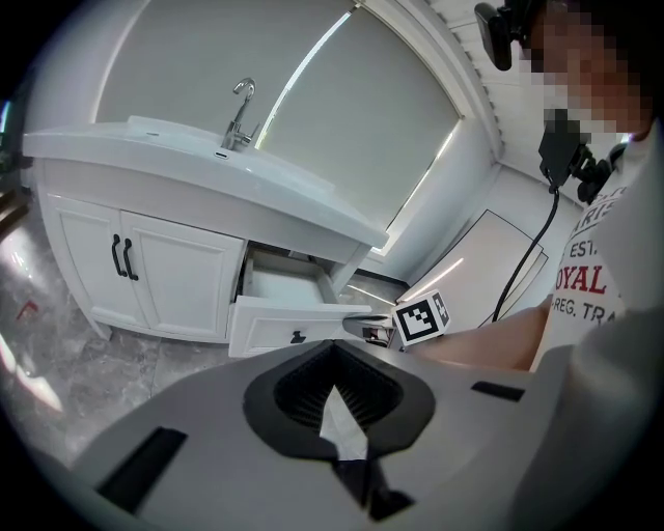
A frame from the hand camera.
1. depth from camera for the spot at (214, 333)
19.1 inches
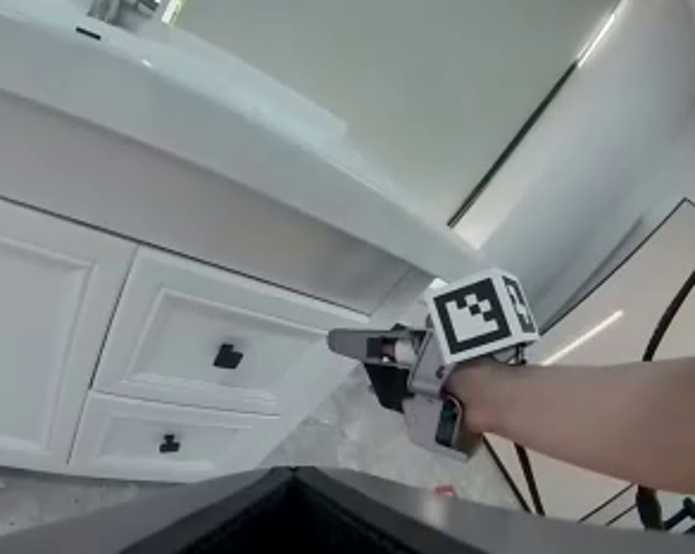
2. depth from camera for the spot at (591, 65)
69.1 inches
